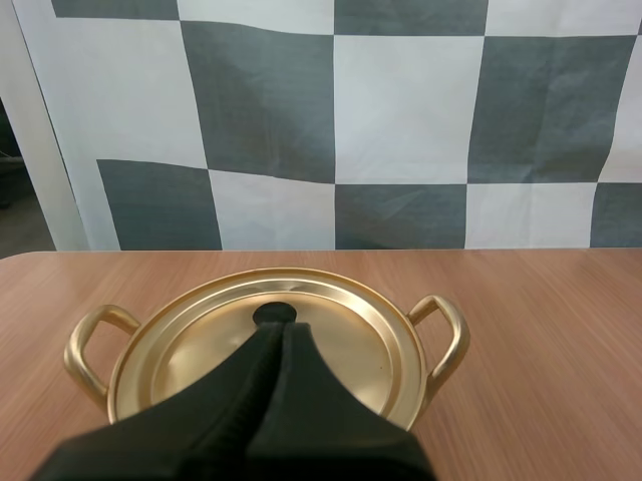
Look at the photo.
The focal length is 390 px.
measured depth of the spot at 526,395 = 11.0 in
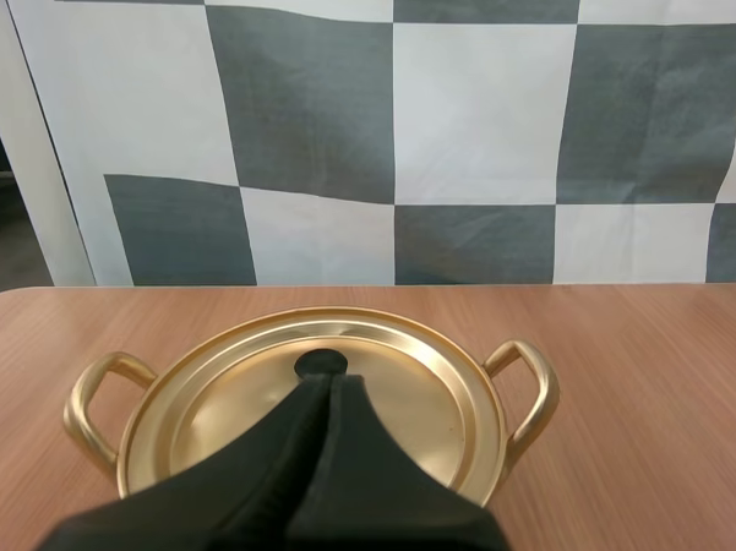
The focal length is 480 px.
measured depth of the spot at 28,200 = 19.6 in
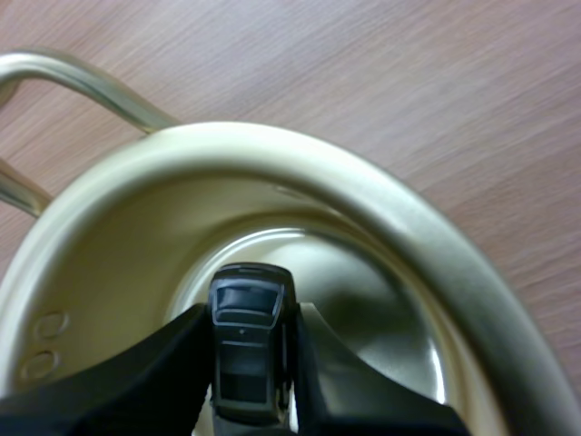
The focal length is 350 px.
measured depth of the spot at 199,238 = 5.6 in
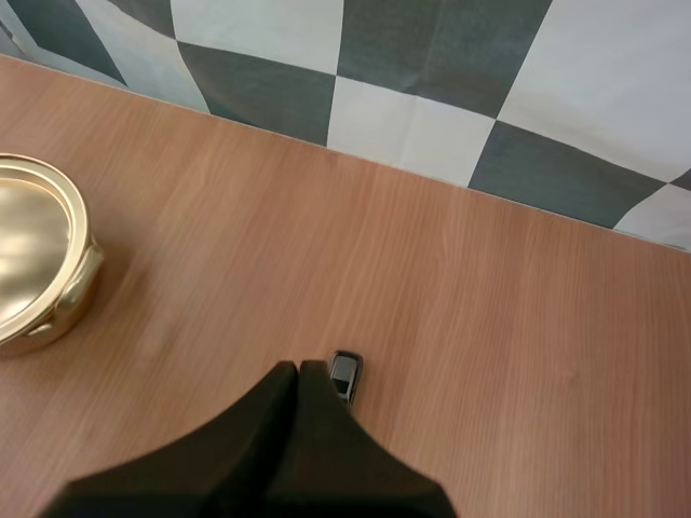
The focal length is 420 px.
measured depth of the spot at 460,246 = 16.3 in
